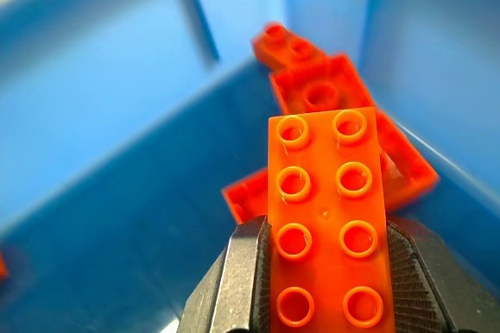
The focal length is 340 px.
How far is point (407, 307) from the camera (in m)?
0.070
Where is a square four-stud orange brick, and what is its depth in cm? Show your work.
Location: (332, 292)
Edges: (272, 226), (385, 223)
Apparent size = sqrt((385 - 272)^2 + (226 - 223)^2) = 113 px
Actual size ≈ 2.8 cm
Distance from the camera = focal length * actual size / apparent size = 340 * 2.8 / 113 = 8.4 cm
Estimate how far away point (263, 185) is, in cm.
10.7
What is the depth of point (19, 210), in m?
0.129
